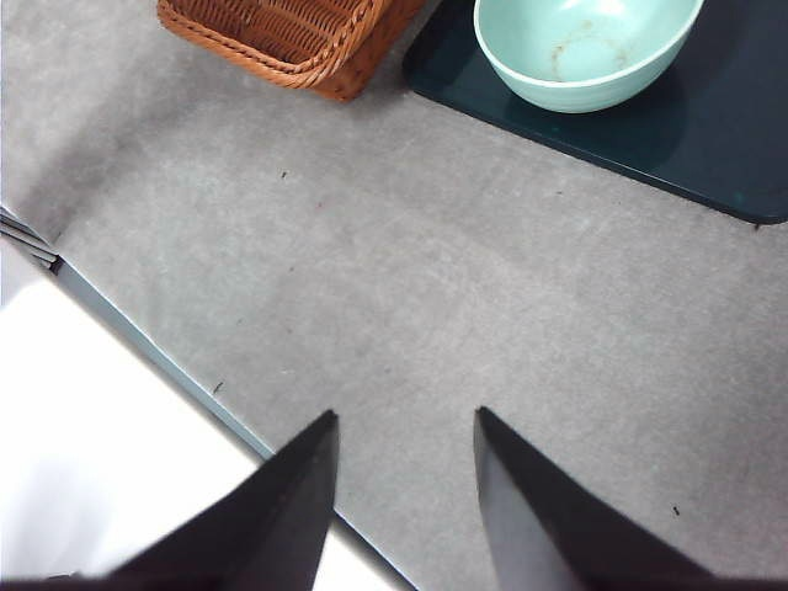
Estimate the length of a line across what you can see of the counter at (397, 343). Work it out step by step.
True size ≈ 34.5 cm
Edge pixels: (397, 46), (397, 565)
Size in pixels = 565 - 46 = 519 px
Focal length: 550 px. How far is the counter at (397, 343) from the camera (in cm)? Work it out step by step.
Depth = focal length * true size / size in pixels = 550 * 34.5 / 519 = 36.6 cm
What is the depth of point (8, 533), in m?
0.385
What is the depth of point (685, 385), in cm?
27.7
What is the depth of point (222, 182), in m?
0.423
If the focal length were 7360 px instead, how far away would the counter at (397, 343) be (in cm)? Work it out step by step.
Depth = focal length * true size / size in pixels = 7360 * 34.5 / 519 = 489.2 cm
